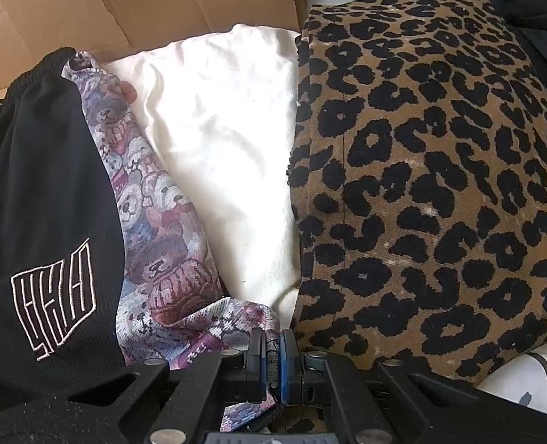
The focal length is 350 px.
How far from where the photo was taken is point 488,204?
0.520ft

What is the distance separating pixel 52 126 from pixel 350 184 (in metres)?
0.325

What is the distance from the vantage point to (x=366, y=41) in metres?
0.215

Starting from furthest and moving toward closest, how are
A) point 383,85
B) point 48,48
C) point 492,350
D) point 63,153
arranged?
1. point 48,48
2. point 63,153
3. point 383,85
4. point 492,350

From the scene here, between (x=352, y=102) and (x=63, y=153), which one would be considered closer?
(x=352, y=102)

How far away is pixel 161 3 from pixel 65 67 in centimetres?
14.6

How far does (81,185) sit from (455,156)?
286 millimetres

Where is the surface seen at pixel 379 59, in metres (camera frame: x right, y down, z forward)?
(0.065, -0.102, 0.193)

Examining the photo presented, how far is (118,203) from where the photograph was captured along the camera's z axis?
250 millimetres

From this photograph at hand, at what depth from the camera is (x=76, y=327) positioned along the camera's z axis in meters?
0.216

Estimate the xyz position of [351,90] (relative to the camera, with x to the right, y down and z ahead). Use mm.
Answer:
(46, -78, 191)

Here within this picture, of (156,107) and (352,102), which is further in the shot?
(156,107)

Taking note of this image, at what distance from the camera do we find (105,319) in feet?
0.707

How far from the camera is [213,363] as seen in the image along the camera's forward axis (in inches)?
3.28

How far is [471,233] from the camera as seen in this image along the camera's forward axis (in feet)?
0.516

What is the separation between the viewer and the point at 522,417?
0.049 metres

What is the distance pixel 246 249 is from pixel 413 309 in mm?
113

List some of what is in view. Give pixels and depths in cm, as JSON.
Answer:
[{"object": "outlined logo", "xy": [52, 297], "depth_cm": 22.8}, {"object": "bear-print garment", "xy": [156, 227], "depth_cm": 22.3}, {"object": "white cloth", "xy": [221, 161], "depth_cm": 27.3}]
